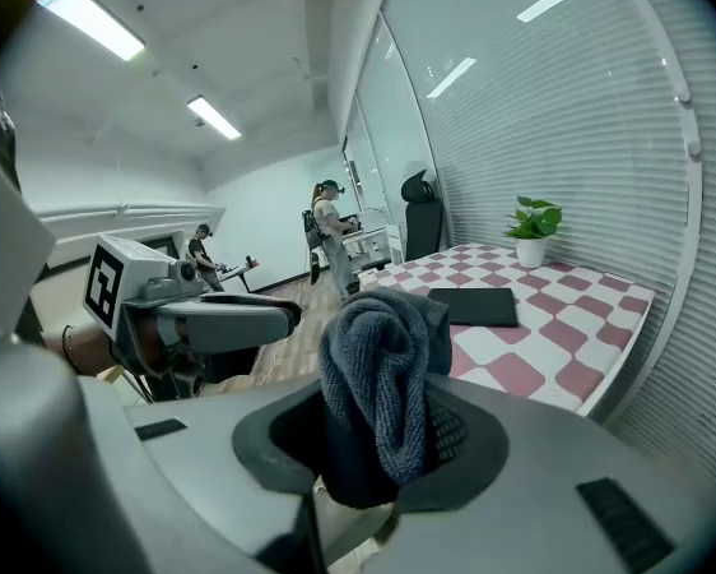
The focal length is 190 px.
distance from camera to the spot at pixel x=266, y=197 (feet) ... 11.7
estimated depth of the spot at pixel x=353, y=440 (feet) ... 0.3
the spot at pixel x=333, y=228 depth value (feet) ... 6.4
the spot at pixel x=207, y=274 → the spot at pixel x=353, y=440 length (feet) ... 12.8
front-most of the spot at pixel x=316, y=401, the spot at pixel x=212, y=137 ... spot at pixel x=316, y=401
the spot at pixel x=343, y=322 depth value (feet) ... 0.3
